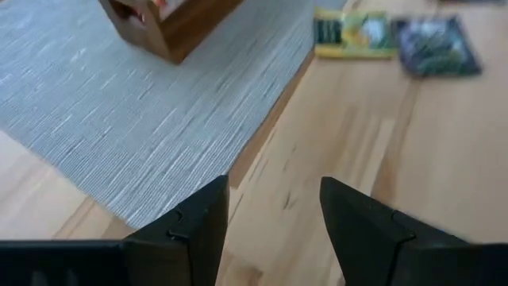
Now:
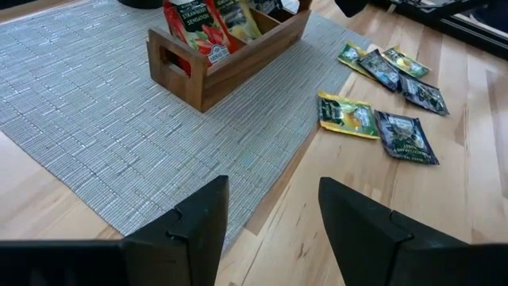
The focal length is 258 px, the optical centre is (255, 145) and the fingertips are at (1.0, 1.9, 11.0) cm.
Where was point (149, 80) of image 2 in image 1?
[120, 41]
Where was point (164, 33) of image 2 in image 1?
out of view
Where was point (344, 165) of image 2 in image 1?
[345, 97]
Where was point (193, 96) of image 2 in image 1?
[159, 47]
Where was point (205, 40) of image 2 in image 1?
out of view
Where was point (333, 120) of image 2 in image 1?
[332, 43]
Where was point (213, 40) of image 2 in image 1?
out of view
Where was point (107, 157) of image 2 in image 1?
[83, 129]
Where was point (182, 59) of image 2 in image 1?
[130, 7]
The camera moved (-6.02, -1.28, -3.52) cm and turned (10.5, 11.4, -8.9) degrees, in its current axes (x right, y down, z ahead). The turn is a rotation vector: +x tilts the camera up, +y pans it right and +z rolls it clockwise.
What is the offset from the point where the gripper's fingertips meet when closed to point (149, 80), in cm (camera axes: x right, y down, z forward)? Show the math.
Match in image 1: (120, 41)
Lens distortion: small
Without the rotation = (120, 41) rotated by (-10.5, -11.4, 8.9) degrees = (75, 59)
Shift in x = 75 - 149 = -74 px
Pixels from centre = 75 - 255 = -180 px
Depth = (focal length × move right - pixels from centre × move ahead) / shift = (258 × (-6.02) - (-180) × (-3.52)) / (-74) = (-1553.16 - 633.6) / (-74) = -2186.76 / (-74) = 29.6 cm
Right of the camera = (x - centre x) × depth / focal length = (149 - 255) × 29.6 / 258 = -12.2 cm
Down from the camera = (y - centre y) × depth / focal length = (80 - 145) × 29.6 / 258 = -7.5 cm
From the fingertips = (right, down, depth) - fingertips = (-12.2, -7.5, 29.6) - (1.0, 1.9, 11.0) = (-13.2, -9.4, 18.6) cm
Between the fingers? no
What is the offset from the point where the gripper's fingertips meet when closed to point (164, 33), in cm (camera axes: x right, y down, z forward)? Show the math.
Match in image 1: out of view, so can't triangulate
Estimated depth ≈ 24.7 cm
Right of the camera = (x - centre x) × depth / focal length = (164 - 255) × 24.7 / 258 = -8.7 cm
Down from the camera = (y - centre y) × depth / focal length = (33 - 145) × 24.7 / 258 = -10.7 cm
From the fingertips = (right, down, depth) - fingertips = (-8.7, -10.7, 24.7) - (1.0, 1.9, 11.0) = (-9.7, -12.6, 13.7) cm
Between the fingers? no
